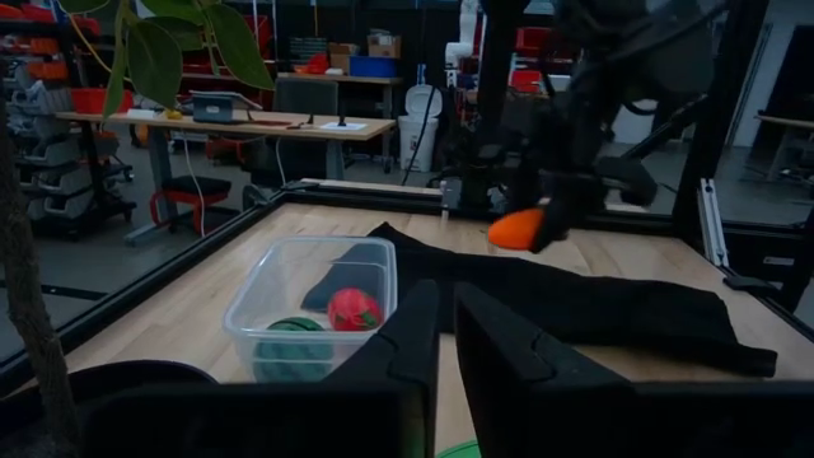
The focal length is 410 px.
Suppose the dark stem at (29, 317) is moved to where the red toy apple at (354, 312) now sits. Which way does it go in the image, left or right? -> right
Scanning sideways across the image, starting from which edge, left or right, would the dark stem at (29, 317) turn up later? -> right
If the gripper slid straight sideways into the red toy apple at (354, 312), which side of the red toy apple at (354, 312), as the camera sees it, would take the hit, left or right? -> right
